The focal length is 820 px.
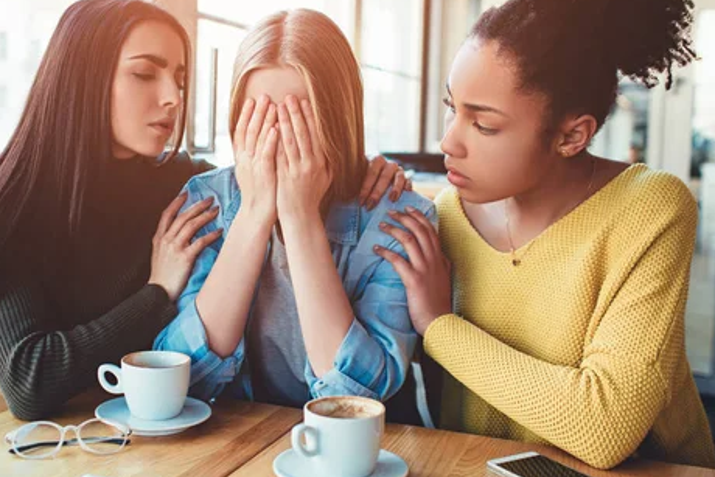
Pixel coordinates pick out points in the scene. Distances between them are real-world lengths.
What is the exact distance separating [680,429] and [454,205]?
47 cm

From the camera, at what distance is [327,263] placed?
3.72 feet

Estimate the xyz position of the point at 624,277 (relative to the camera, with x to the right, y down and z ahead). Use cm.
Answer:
(35, 5, 110)

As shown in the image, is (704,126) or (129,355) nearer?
(129,355)

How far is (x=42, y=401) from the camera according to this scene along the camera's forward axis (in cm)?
100

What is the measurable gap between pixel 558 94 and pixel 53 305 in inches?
31.1

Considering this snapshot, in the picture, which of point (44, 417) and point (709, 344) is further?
point (709, 344)

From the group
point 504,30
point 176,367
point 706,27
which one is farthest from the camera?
point 706,27

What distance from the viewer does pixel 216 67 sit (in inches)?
83.8

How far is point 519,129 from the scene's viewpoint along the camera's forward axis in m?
1.15

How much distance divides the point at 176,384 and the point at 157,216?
48 cm

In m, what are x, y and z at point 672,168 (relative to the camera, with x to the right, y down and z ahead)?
(1.47, -0.33, 3.90)

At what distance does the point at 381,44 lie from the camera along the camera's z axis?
3367 mm

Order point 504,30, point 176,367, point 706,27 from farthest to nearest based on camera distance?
point 706,27, point 504,30, point 176,367

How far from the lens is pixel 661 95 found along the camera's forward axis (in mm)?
3917

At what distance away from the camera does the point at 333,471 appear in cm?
83

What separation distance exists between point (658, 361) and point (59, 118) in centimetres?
89

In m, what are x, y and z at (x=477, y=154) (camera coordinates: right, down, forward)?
(0.17, -0.12, 1.16)

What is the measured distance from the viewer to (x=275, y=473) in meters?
0.85

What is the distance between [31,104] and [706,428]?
1120 mm

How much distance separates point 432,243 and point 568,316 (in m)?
0.21

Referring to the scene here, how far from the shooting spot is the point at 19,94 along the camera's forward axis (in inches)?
63.2

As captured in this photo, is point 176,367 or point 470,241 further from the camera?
point 470,241
